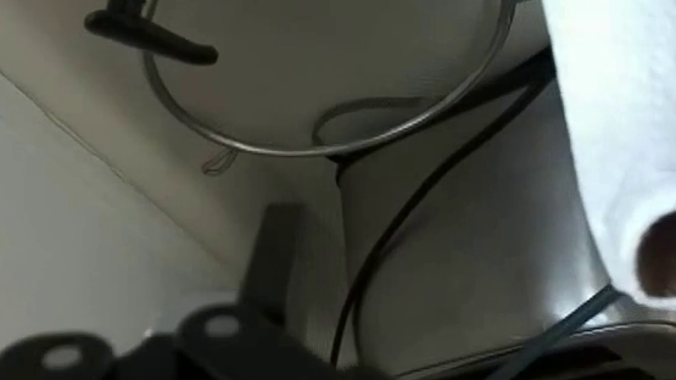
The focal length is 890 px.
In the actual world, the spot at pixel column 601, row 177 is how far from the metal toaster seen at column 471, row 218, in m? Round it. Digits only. 0.36
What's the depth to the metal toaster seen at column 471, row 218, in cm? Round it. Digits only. 53
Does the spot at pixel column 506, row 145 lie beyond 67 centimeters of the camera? no
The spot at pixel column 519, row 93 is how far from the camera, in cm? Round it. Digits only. 53
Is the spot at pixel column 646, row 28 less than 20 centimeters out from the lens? yes
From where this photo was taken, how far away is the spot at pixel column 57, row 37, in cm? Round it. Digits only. 45
